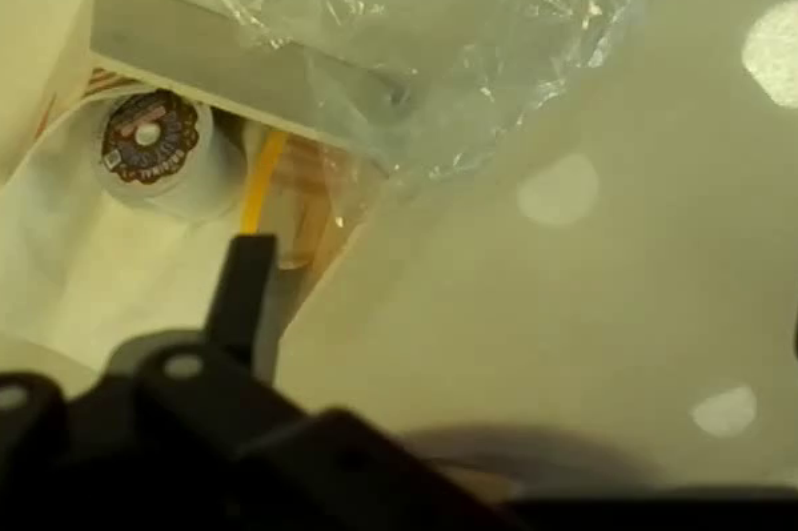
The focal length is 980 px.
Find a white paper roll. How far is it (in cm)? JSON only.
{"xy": [171, 168], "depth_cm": 35.3}
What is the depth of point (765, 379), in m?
0.62
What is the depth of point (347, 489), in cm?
8.7
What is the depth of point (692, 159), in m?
0.49
